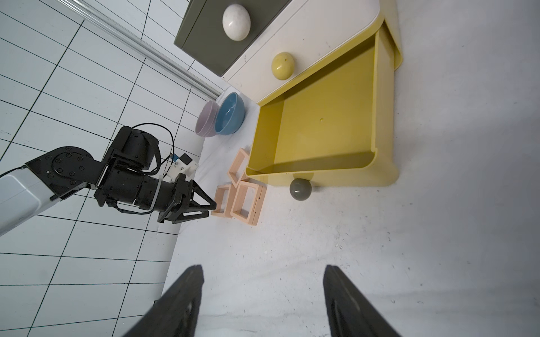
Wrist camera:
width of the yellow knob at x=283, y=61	3 centimetres
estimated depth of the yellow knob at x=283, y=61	22 centimetres
